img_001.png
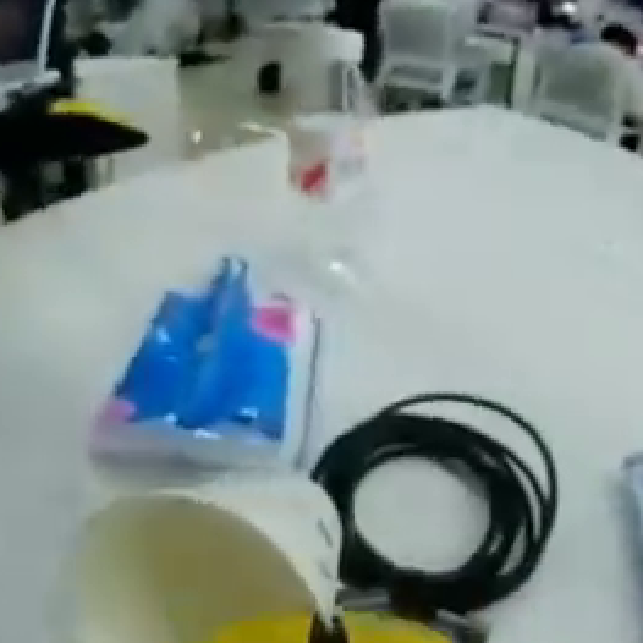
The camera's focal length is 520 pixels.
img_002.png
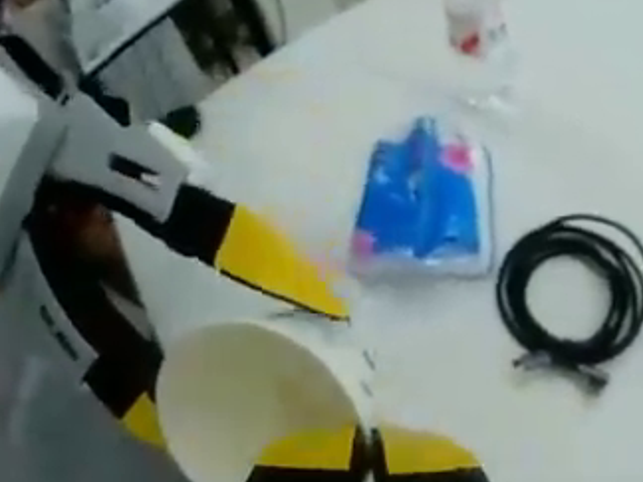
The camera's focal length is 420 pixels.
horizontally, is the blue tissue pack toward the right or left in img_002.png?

right

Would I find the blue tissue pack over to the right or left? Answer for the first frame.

left

